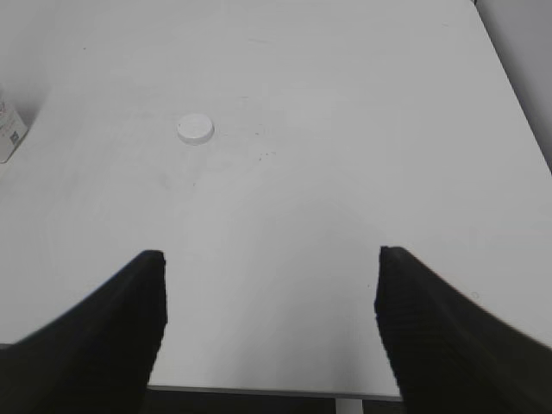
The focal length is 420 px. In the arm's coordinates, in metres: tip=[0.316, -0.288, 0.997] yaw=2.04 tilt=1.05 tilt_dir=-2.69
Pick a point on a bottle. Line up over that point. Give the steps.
Bottle: at (9, 129)
Where the gripper would land: (261, 412)
Error right in the image ≈ -0.260 m
Error up in the image ≈ 0.263 m
Image right, in the arm's axes = (cos(yaw), sin(yaw)) = (cos(2.04), sin(2.04)) = (-0.452, 0.892)
Image up, in the arm's axes = (-sin(yaw), cos(yaw)) = (-0.892, -0.452)
Move = error right × image right + error up × image up = -0.260 × (-0.452, 0.892) + 0.263 × (-0.892, -0.452) = (-0.117, -0.351) m
Target = tip + move = (0.316, -0.288) + (-0.117, -0.351) = (0.199, -0.639) m
Distance to move = √((-0.117)² + (-0.351)²) = 0.370 m
Lined up to begin with (within 0.02 m)? 0.370 ≥ 0.02, so no
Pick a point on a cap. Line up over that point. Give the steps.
Cap: at (196, 128)
Where the gripper would land: (261, 412)
Error right in the image ≈ -0.074 m
Error up in the image ≈ 0.284 m
Image right, in the arm's axes = (cos(yaw), sin(yaw)) = (cos(2.04), sin(2.04)) = (-0.452, 0.892)
Image up, in the arm's axes = (-sin(yaw), cos(yaw)) = (-0.892, -0.452)
Move = error right × image right + error up × image up = -0.074 × (-0.452, 0.892) + 0.284 × (-0.892, -0.452) = (-0.220, -0.194) m
Target = tip + move = (0.316, -0.288) + (-0.220, -0.194) = (0.096, -0.482) m
Distance to move = √((-0.220)² + (-0.194)²) = 0.293 m
Lined up to begin with (within 0.02 m)? 0.293 ≥ 0.02, so no
